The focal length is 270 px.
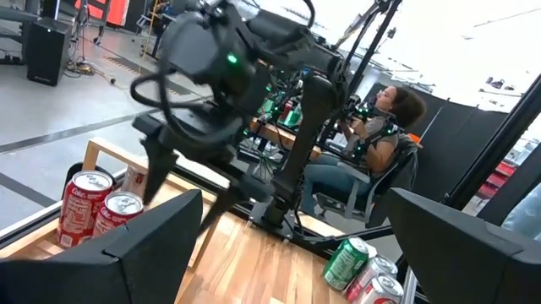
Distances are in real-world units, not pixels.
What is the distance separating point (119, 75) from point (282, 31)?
4542mm

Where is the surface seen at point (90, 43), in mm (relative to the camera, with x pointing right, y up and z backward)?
(-3231, 1976, -4829)

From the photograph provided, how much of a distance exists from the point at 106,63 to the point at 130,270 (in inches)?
204.45

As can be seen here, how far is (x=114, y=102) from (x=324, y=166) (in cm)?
264.8

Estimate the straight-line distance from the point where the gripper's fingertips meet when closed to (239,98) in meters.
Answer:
0.208

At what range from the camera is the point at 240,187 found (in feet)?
0.978

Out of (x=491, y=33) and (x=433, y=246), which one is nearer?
(x=433, y=246)

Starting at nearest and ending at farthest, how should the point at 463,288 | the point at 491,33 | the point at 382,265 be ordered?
1. the point at 463,288
2. the point at 382,265
3. the point at 491,33

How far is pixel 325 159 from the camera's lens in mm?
1927

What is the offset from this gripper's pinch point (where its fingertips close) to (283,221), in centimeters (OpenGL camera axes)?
(2.1, -16.6, -64.2)

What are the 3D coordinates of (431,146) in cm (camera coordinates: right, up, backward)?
(210.9, 10.2, -360.1)

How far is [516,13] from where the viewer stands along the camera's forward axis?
12.559 ft

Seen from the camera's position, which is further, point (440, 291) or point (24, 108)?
point (24, 108)

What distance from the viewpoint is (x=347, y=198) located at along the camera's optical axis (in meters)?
2.003

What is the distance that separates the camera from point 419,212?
86 millimetres

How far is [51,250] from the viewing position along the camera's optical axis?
0.430 metres

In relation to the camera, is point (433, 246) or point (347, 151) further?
point (347, 151)

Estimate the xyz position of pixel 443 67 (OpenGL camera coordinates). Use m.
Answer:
(2.789, 1.407, -4.420)

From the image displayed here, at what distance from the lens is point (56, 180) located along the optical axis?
5.695 ft

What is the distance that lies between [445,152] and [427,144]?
241 mm

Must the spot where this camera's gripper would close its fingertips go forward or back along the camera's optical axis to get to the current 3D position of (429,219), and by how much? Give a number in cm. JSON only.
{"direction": "back", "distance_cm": 2.8}

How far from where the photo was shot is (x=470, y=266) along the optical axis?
0.067 metres

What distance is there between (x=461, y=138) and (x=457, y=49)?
1.773 meters

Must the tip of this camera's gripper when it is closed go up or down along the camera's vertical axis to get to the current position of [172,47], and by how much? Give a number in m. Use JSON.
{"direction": "up", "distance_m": 0.117}

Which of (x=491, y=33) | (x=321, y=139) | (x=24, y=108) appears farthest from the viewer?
(x=491, y=33)

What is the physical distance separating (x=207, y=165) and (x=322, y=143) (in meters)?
1.549

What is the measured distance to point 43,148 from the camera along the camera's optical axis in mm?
1966
